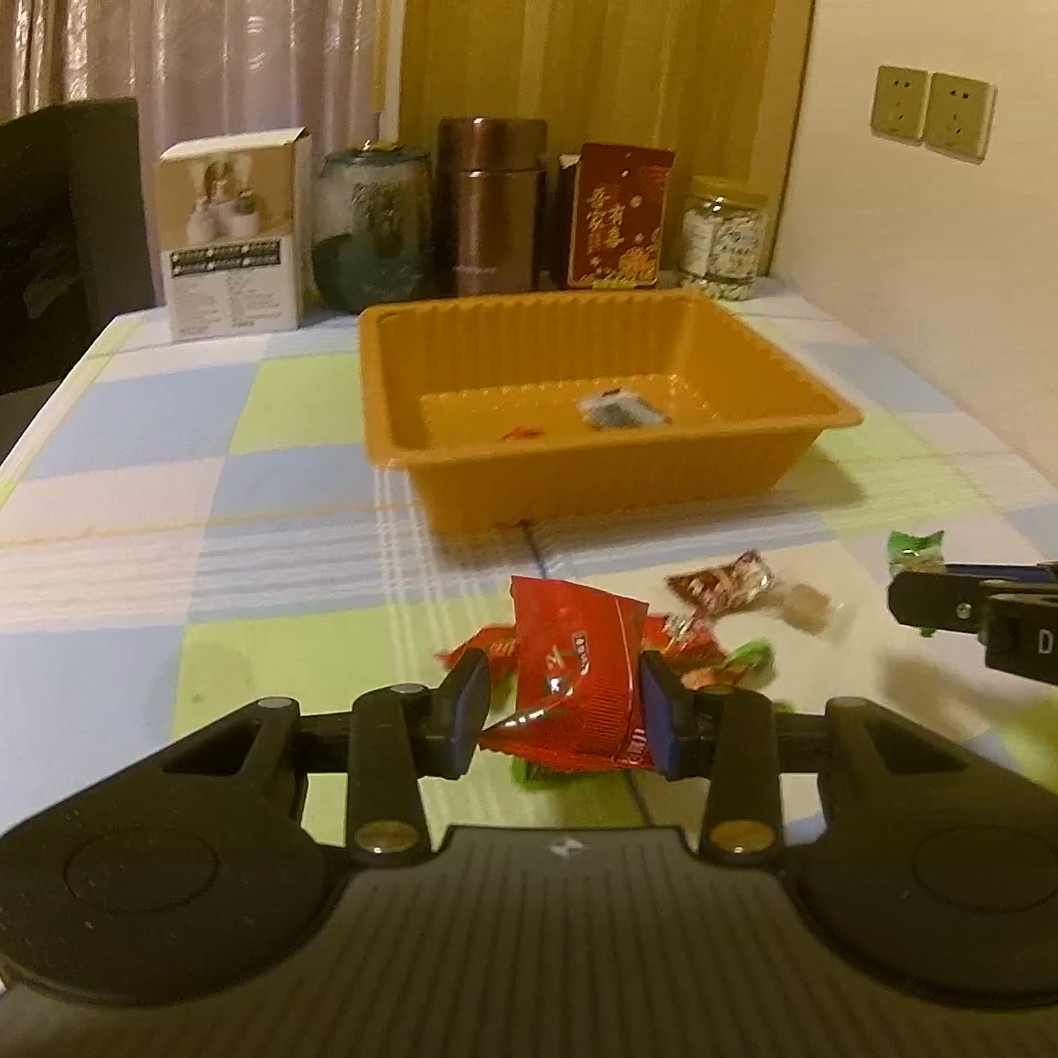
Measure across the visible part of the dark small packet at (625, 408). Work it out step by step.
Physical size ≈ 4.9 cm
Edge pixels: (579, 411), (653, 407)
Size in pixels = √((653 - 579)² + (411 - 407)²) = 74 px
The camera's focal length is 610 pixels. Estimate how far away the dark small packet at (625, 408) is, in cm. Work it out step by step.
Distance = focal length · physical size / size in pixels = 610 · 4.9 / 74 = 40.4 cm
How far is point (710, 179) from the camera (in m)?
0.620
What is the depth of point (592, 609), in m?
0.155
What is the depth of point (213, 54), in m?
0.908
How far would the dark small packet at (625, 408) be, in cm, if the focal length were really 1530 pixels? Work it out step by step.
Distance = focal length · physical size / size in pixels = 1530 · 4.9 / 74 = 101.3 cm
